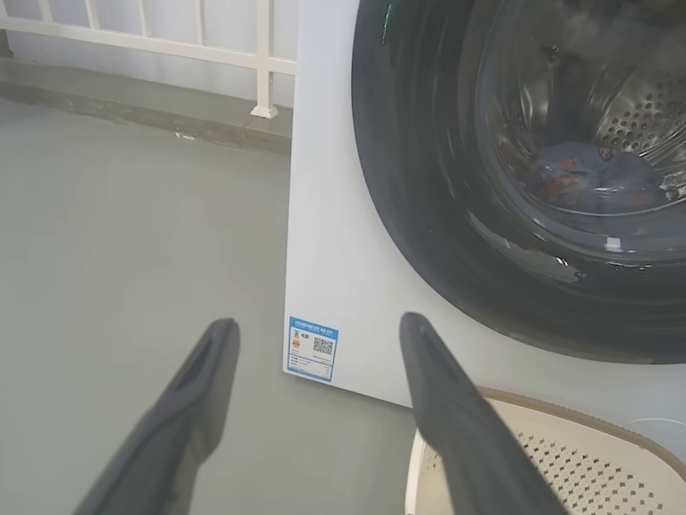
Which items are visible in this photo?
A washing machine with fabric inside, a blue and white label, a perforated basket, a white railing and two gripper fingers are visible.
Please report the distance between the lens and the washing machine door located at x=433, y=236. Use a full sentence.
The camera sees the washing machine door located at x=433, y=236 at a depth of 39.2 cm.
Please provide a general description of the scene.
A white front-loading washing machine with a dark round door stands on a grey floor, with some fabric visible inside its drum. A cream-coloured perforated basket sits in front of it, and a white railing runs along a low ledge in the background. Two dark gripper fingers extend into view from the bottom.
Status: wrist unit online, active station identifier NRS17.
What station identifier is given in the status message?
The active station identifier is NRS17.
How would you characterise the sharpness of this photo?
Slightly soft and blurry.
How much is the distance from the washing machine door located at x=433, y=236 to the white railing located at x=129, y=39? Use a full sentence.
The washing machine door located at x=433, y=236 and the white railing located at x=129, y=39 sit about 127.0 cm from each other.
